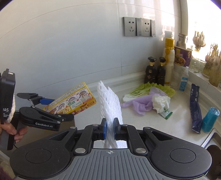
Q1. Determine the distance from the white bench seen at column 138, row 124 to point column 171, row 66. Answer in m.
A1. 0.364 meters

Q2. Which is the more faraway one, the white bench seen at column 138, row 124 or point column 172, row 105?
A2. Point column 172, row 105

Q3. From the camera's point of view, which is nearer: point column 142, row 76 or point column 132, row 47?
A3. Point column 132, row 47

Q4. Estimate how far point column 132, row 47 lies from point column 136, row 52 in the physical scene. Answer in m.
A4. 0.039 meters

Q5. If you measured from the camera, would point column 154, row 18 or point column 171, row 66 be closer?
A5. Point column 154, row 18

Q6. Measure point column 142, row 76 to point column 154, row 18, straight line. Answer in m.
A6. 0.326 meters

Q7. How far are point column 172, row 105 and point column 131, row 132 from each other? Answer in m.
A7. 0.412 meters

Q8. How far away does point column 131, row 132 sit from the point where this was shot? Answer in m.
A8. 0.080 meters

